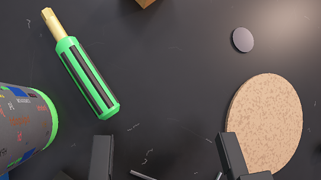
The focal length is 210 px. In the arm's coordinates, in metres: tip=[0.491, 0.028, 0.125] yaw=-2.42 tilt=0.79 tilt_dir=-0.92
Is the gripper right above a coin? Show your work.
Coin: pixel (243, 39)
Going straight down, the gripper lands at: (159, 132)
Gap right in the image ~ 0.078 m
Gap up in the image ~ 0.077 m
Image right, in the arm's axes = (cos(yaw), sin(yaw)) = (cos(-2.42), sin(-2.42)) = (-0.751, -0.661)
Image up, in the arm's axes = (-sin(yaw), cos(yaw)) = (0.661, -0.751)
Move = gap right * image right + gap up * image up = 0.078 * (-0.751, -0.661) + 0.077 * (0.661, -0.751) = (-0.008, -0.109) m
Goal = tip + move = (0.491, 0.028) + (-0.008, -0.109) = (0.483, -0.081) m
Length of the move = sqrt((-0.008)**2 + (-0.109)**2) = 0.109 m
Lined up (within 0.02 m)? 0.109 >= 0.02, so no
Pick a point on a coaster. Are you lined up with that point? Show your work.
Coaster: pixel (266, 122)
Going straight down, the gripper lands at: (159, 132)
Gap right in the image ~ 0.098 m
Gap up in the image ~ 0.003 m
Image right, in the arm's axes = (cos(yaw), sin(yaw)) = (cos(-2.42), sin(-2.42)) = (-0.751, -0.661)
Image up, in the arm's axes = (-sin(yaw), cos(yaw)) = (0.661, -0.751)
Move = gap right * image right + gap up * image up = 0.098 * (-0.751, -0.661) + 0.003 * (0.661, -0.751) = (-0.072, -0.067) m
Goal = tip + move = (0.491, 0.028) + (-0.072, -0.067) = (0.419, -0.039) m
Length of the move = sqrt((-0.072)**2 + (-0.067)**2) = 0.098 m
Lined up (within 0.02 m)? 0.098 >= 0.02, so no
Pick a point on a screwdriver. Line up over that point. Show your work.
Screwdriver: pixel (82, 70)
Going straight down, the gripper lands at: (159, 132)
Gap right in the image ~ -0.055 m
Gap up in the image ~ 0.045 m
Image right, in the arm's axes = (cos(yaw), sin(yaw)) = (cos(-2.42), sin(-2.42)) = (-0.751, -0.661)
Image up, in the arm's axes = (-sin(yaw), cos(yaw)) = (0.661, -0.751)
Move = gap right * image right + gap up * image up = -0.055 * (-0.751, -0.661) + 0.045 * (0.661, -0.751) = (0.071, 0.003) m
Goal = tip + move = (0.491, 0.028) + (0.071, 0.003) = (0.562, 0.031) m
Length of the move = sqrt(0.071**2 + 0.003**2) = 0.071 m
Already lined up (within 0.02 m)? 0.071 >= 0.02, so no
